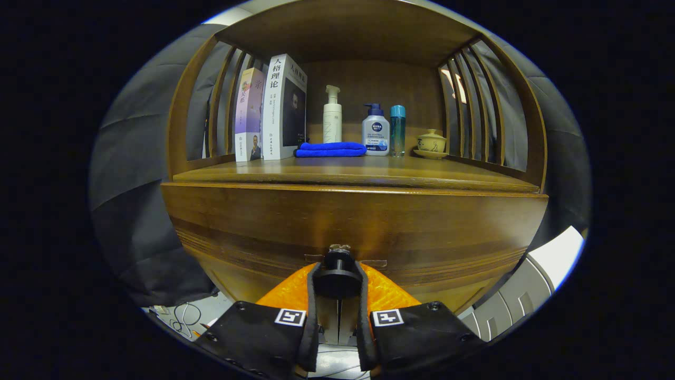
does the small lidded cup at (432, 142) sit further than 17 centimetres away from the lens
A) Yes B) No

A)

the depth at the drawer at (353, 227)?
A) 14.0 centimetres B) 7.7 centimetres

A)

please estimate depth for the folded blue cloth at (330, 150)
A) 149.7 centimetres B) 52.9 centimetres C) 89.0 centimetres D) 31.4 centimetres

D)

